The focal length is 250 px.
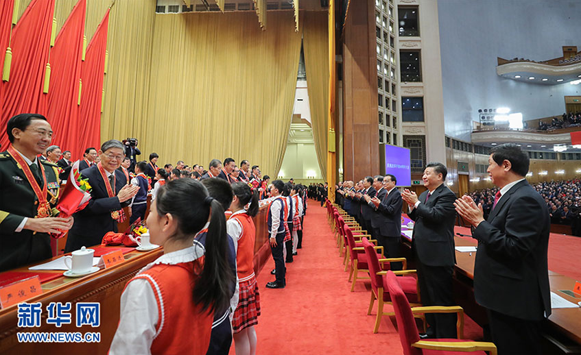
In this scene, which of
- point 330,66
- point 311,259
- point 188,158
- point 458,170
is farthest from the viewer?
point 458,170

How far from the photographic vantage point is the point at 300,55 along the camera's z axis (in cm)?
1130

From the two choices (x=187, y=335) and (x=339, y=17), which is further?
(x=339, y=17)

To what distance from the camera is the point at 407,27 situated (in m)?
11.3

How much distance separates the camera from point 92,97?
7658mm

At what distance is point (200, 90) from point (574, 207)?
12.8m

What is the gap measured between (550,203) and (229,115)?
11166mm

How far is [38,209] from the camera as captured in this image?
52.8 inches

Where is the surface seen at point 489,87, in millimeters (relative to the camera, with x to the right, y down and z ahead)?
(11008, -4997, 13886)

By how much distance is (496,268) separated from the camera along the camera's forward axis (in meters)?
1.25

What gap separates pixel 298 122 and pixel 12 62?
12242mm

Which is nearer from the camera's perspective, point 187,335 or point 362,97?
point 187,335

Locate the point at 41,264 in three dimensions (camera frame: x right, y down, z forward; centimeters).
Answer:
(-112, 39, 113)

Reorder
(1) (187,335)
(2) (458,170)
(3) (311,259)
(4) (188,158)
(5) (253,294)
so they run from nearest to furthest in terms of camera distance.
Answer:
(1) (187,335) < (5) (253,294) < (3) (311,259) < (4) (188,158) < (2) (458,170)

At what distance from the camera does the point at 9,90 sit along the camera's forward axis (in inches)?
201

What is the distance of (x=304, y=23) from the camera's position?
11201 mm

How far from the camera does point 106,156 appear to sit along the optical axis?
76.7 inches

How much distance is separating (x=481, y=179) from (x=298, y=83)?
11314 mm

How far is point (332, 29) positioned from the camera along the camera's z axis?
764 centimetres

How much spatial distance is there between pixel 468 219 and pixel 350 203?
570 cm

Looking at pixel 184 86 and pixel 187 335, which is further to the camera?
pixel 184 86

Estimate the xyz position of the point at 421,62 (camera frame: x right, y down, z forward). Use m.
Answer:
(5.69, -4.99, 10.90)

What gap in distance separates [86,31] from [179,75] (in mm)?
3238
